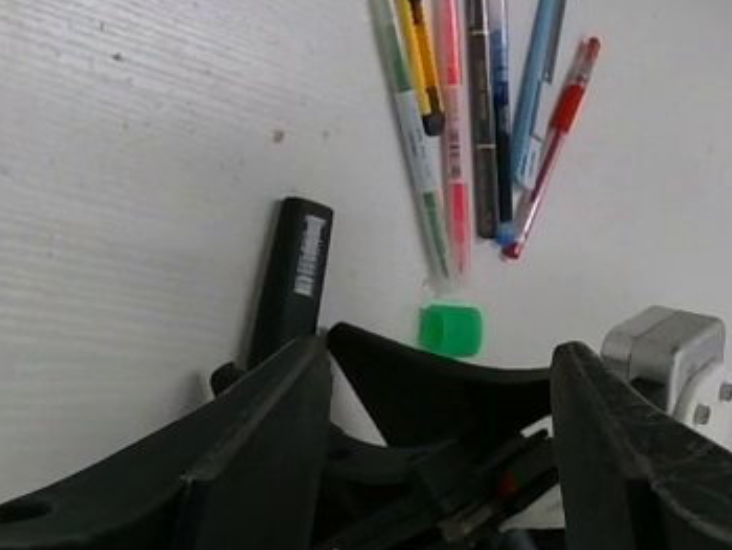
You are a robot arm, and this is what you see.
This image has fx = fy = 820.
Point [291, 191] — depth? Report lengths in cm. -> The camera is 34.4 cm from point [291, 191].
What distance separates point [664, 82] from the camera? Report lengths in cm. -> I'd say 54.5 cm.
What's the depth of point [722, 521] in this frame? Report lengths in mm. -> I'd estimate 63 mm.
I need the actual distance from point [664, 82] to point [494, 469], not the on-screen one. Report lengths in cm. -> Around 39.7 cm.
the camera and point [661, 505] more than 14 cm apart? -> no
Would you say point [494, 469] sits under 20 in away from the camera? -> yes
